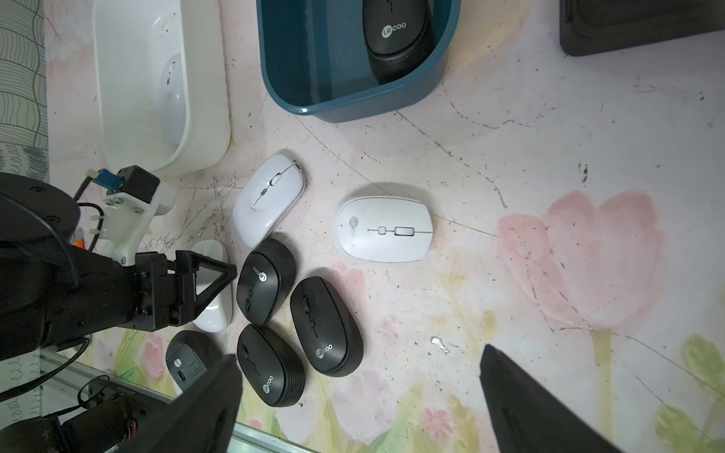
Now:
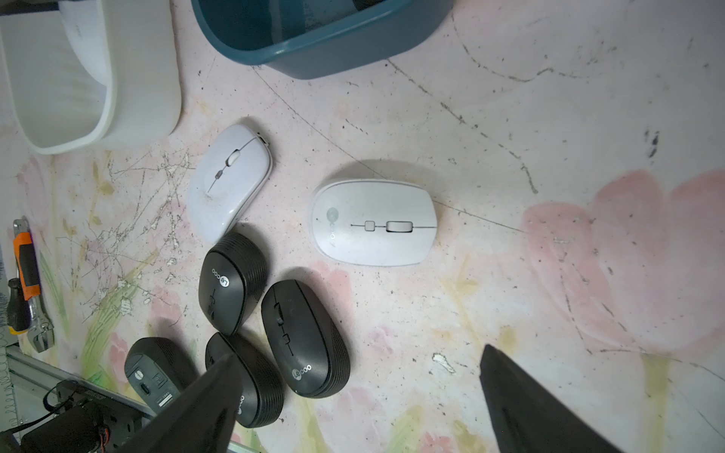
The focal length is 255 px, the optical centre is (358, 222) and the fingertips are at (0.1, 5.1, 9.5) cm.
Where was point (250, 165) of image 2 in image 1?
[289, 185]
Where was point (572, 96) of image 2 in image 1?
[527, 139]
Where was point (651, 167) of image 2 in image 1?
[585, 189]
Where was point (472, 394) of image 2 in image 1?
[463, 371]
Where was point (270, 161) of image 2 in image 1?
[304, 182]
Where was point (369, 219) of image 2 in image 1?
[381, 225]
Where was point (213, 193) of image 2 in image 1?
[258, 206]
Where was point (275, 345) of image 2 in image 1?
[302, 330]
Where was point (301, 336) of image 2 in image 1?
[325, 320]
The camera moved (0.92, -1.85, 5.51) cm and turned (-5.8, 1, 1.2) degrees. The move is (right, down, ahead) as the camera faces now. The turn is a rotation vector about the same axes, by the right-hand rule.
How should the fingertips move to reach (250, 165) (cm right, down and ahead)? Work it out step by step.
Same point in image 1: (289, 185)
Lens distortion: small
With the camera's turn undone = (289, 185) rotated by (5.8, -1, -1.2) degrees = (282, 159)
Disparity in x = 282 - 250 = 32 px
Pixels from centre = 282 - 358 = -76 px
Depth = (focal length * move right - pixels from centre * move ahead) / disparity = (255 * 0.92 - (-76) * 5.51) / 32 = (234.6 - (-418.76)) / 32 = 653.36 / 32 = 20.4 cm
Right of the camera: about -8.6 cm
Down from the camera: about -4.2 cm
Offset = (right, down, depth) - fingertips = (-8.6, -4.2, 20.4) - (0.1, 5.1, 9.5) = (-8.7, -9.3, 10.9) cm
If I closed now, would that point be between the fingertips? no
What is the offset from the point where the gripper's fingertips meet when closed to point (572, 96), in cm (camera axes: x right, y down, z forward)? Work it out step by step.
Same point in image 1: (527, 139)
Lens distortion: small
With the camera's turn undone = (527, 139) rotated by (5.8, -1, -1.2) degrees = (525, 107)
Disparity in x = 525 - 572 = -47 px
Pixels from centre = 525 - 358 = 167 px
Depth = (focal length * move right - pixels from centre * move ahead) / disparity = (255 * 0.92 - 167 * 5.51) / (-47) = (234.6 - 920.17) / (-47) = -685.57 / (-47) = 14.6 cm
Right of the camera: about 12.3 cm
Down from the camera: about -6.7 cm
Offset = (right, down, depth) - fingertips = (12.3, -6.7, 14.6) - (0.1, 5.1, 9.5) = (12.2, -11.8, 5.1) cm
If I closed now, would that point be between the fingertips? no
